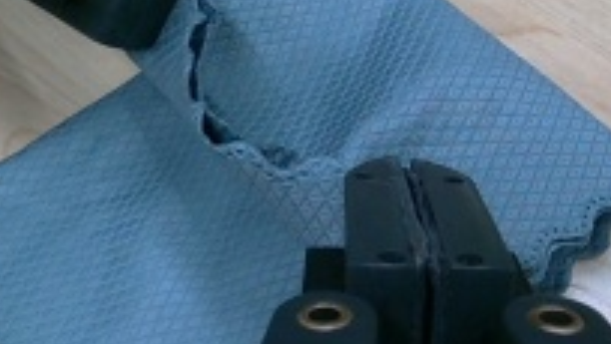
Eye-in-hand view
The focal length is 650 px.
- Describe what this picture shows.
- A black gripper is over a blue cloth with a diamond-patterned texture, which lies on a light wood-look surface.
- distance from camera to the surface at (x=166, y=195)? In mm, please. Format: JSON
- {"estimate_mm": 162}
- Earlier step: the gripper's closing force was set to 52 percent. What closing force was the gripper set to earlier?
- 52 percent
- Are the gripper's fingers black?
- Yes, they look black.
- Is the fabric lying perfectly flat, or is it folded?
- It is partly folded over on itself.
